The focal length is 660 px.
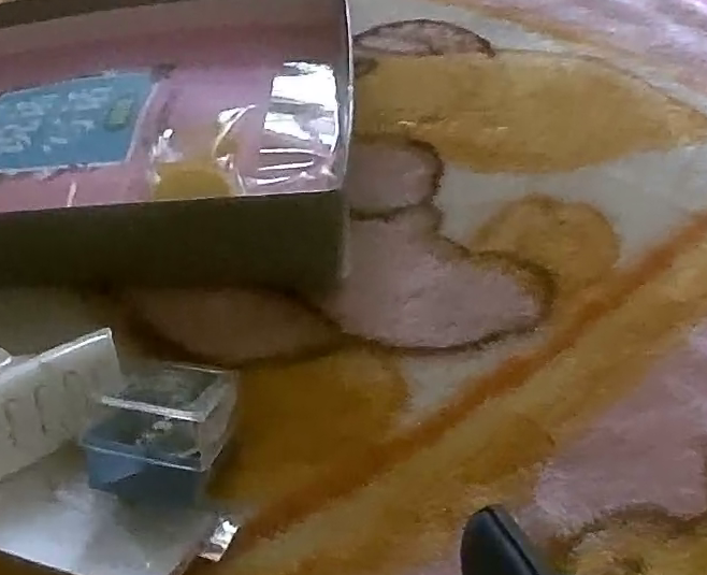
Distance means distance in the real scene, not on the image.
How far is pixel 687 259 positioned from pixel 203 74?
24.9 centimetres

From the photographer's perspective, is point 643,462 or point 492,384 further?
point 492,384

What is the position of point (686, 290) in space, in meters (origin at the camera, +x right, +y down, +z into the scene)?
(0.127, -0.001, 0.228)

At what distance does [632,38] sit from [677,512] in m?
0.31

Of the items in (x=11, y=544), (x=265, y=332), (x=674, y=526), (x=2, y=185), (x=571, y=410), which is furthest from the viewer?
(x=2, y=185)

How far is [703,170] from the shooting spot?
0.28 meters

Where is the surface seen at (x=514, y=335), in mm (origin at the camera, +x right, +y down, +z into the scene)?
(53, 15, 213)

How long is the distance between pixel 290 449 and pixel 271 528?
0.03 metres

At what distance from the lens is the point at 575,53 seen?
0.35 meters

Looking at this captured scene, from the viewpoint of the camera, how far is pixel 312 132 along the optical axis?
0.29 meters

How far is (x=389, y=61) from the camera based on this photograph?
1.125 feet

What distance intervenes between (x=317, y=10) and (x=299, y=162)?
0.482 ft

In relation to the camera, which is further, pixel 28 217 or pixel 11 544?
pixel 28 217

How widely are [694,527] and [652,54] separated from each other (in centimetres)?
29.9

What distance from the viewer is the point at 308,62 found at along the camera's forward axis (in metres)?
0.34

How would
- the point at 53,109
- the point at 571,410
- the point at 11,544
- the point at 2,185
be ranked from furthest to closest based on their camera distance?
the point at 53,109 > the point at 2,185 > the point at 571,410 > the point at 11,544

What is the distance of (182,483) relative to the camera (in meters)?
0.14

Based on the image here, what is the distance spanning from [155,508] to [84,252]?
101 mm

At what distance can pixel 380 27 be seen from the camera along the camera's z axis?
14.67 inches

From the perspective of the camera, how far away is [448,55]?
347 millimetres

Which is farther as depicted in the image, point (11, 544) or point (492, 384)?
point (492, 384)

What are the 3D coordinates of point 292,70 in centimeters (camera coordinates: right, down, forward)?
(-2.8, -11.3, 33.1)

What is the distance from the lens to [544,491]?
0.17 meters
